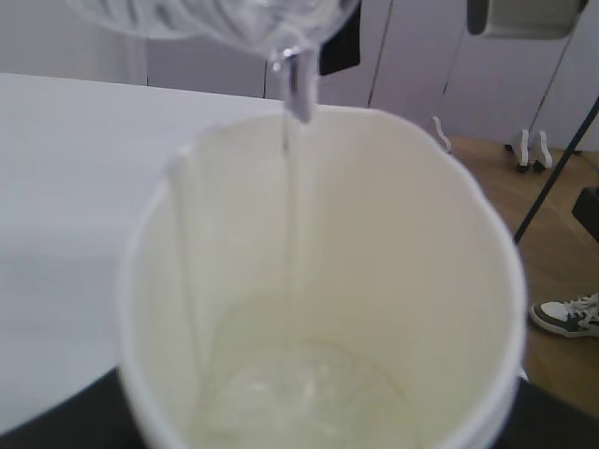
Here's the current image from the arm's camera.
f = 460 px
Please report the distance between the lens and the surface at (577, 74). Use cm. roughly 192.7 cm
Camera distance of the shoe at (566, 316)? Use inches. roughly 51.2 in
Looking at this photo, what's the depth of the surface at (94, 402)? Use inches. roughly 2.9 in
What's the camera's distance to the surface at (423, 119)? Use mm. roughly 1920 mm
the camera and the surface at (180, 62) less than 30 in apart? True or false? false
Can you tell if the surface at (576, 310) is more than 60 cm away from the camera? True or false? true
